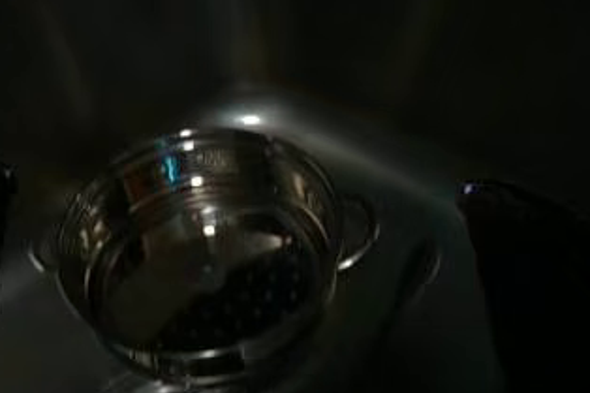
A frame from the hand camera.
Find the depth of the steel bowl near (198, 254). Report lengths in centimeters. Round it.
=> approx. 48 cm
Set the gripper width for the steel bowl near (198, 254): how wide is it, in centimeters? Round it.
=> approx. 16 cm
